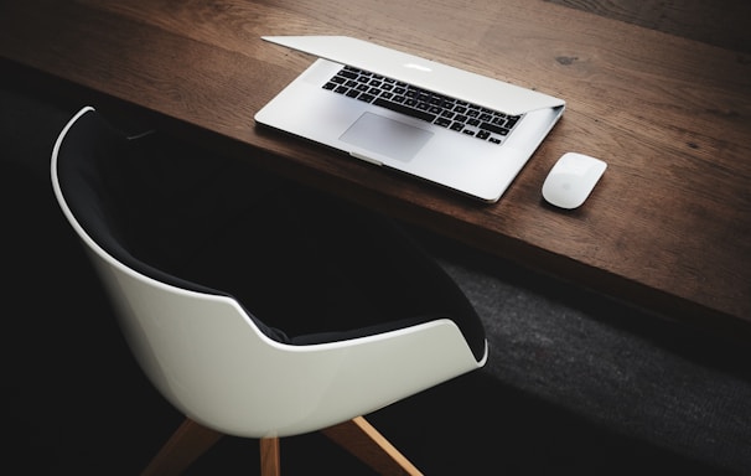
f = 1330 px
Q1. Tell me the distance from the viewpoint to the white computer mouse located at (573,180). A rough figure will do.
A1. 5 feet.

Q2. Tell me the distance from the viewpoint to the trackpad. A rough figure will do.
A2. 6 feet.

Q3. Tell me the distance from the viewpoint to the black keyboard. A rough figure will do.
A3. 6 feet.

Q4. Tell me the distance from the viewpoint to the black chair cushion. A rough figure will do.
A4. 6 feet.

Q5. Tell me the distance from the viewpoint to the spot at pixel (15,48). A rough figure will do.
A5. 6 feet.

Q6. Tell me the distance from the viewpoint to the laptop located at (412,113). A rough figure will do.
A6. 6 feet.

